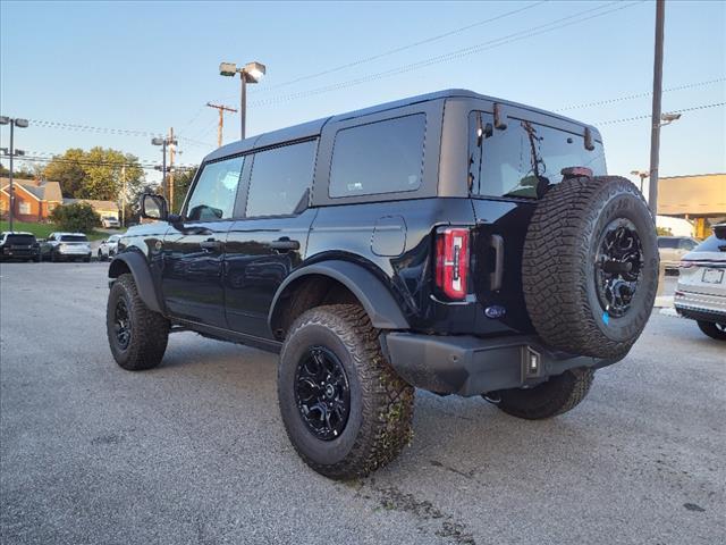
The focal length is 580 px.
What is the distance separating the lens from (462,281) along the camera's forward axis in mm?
2729

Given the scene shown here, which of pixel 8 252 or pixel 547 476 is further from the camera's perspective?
pixel 8 252

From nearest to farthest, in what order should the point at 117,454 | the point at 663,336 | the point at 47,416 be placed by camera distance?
1. the point at 117,454
2. the point at 47,416
3. the point at 663,336

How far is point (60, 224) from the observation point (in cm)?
5050

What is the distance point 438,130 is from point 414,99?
0.31 metres

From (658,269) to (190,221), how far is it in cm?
354

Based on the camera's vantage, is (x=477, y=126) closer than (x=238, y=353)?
Yes

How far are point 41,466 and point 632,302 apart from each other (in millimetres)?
3347

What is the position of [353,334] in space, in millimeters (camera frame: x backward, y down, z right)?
(-2996, 321, -50)

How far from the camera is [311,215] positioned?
3.56m

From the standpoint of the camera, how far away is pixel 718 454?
11.5 ft

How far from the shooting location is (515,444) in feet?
11.9

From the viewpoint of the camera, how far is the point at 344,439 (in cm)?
296

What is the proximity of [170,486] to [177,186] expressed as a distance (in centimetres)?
4651

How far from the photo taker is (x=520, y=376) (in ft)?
9.45

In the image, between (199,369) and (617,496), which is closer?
(617,496)

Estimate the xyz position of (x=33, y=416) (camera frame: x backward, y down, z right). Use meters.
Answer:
(-4.14, 1.03, -2.36)

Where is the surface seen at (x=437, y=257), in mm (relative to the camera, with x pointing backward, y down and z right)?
(-2725, -72, 350)

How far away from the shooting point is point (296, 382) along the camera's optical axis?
10.9ft

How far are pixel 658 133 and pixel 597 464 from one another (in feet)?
39.1

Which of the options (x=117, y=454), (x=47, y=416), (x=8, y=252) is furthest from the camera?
(x=8, y=252)

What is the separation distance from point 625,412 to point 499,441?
1.26 metres

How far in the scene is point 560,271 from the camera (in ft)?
8.81
